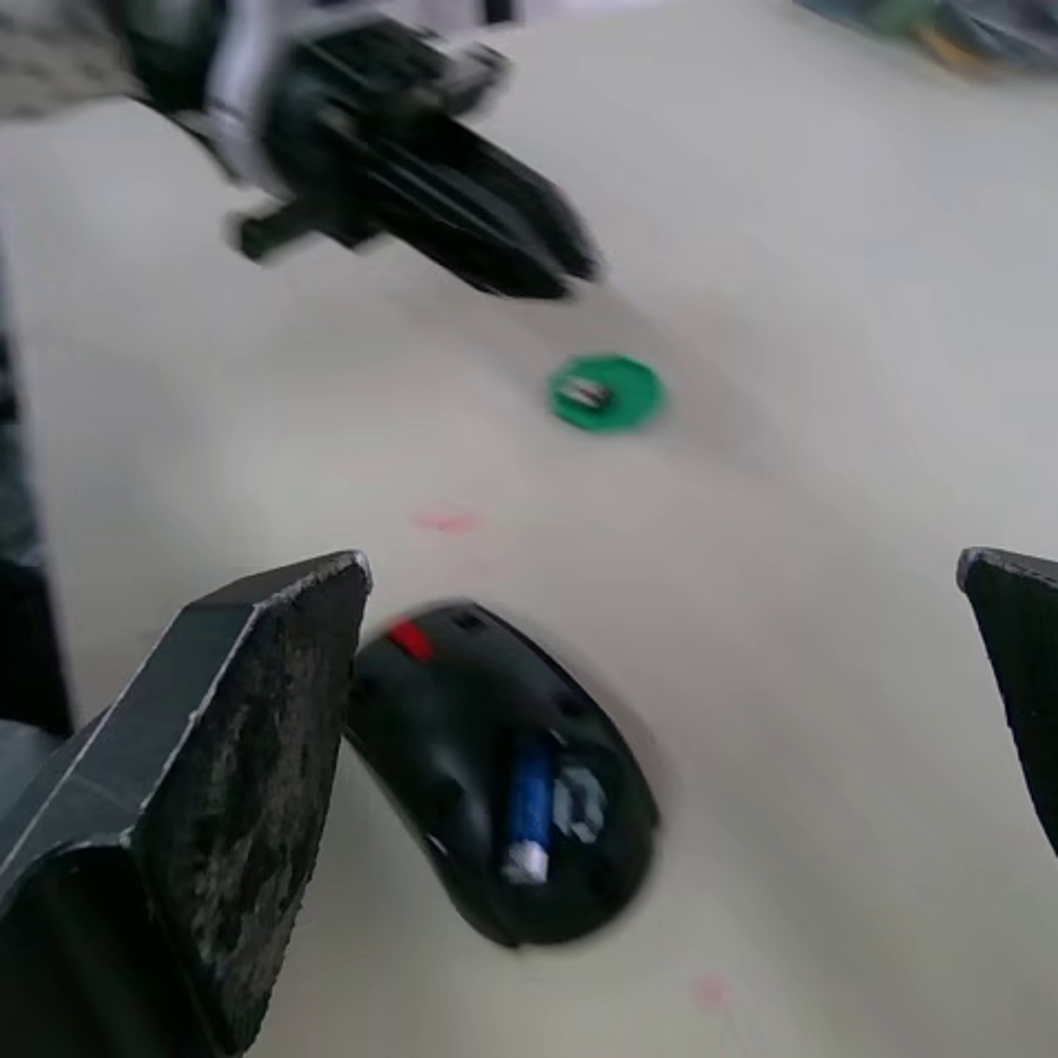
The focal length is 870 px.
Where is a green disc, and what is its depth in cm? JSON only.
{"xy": [603, 392], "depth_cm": 35.1}
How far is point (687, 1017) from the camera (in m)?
0.203
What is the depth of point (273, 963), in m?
0.071
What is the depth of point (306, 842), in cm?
7.9
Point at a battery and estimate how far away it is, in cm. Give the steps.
Position in the image: (530, 813)
Opposite edges: (525, 883), (536, 742)
Size in pixels = √((536 - 525)² + (883 - 742)²) = 141 px
Physical size ≈ 3.4 cm
Depth = focal length · physical size / size in pixels = 870 · 3.4 / 141 = 21.0 cm
